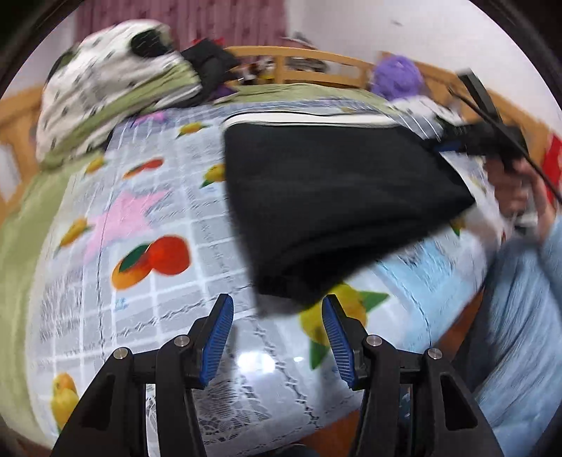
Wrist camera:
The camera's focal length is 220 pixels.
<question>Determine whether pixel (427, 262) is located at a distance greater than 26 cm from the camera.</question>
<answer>No</answer>
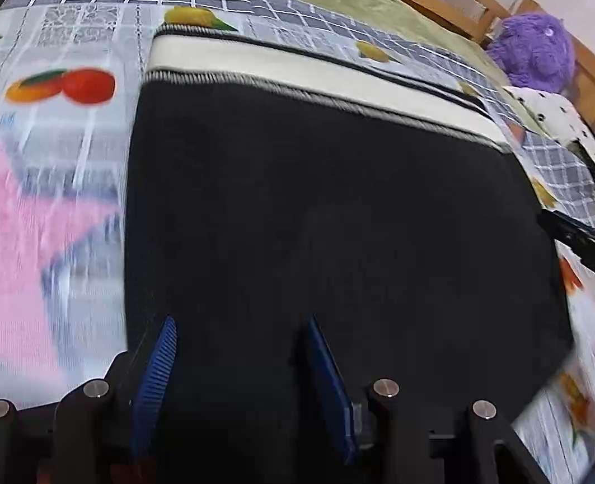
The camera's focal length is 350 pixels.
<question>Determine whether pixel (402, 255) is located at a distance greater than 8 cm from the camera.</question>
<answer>Yes</answer>
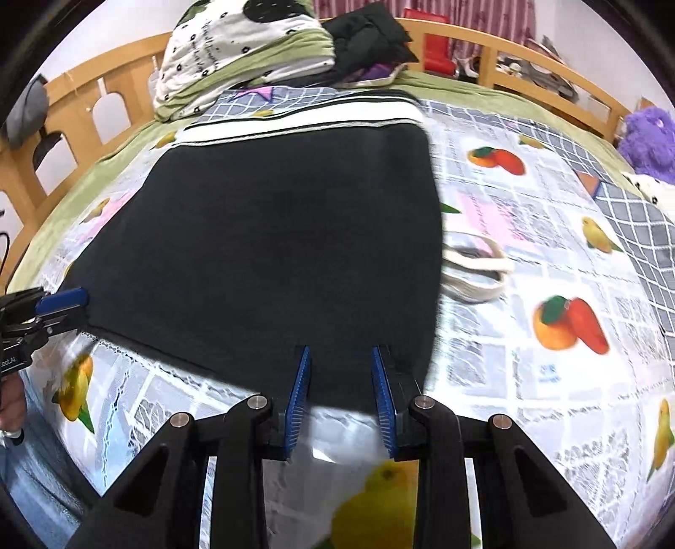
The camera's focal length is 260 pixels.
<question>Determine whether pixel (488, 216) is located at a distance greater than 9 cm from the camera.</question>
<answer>Yes</answer>
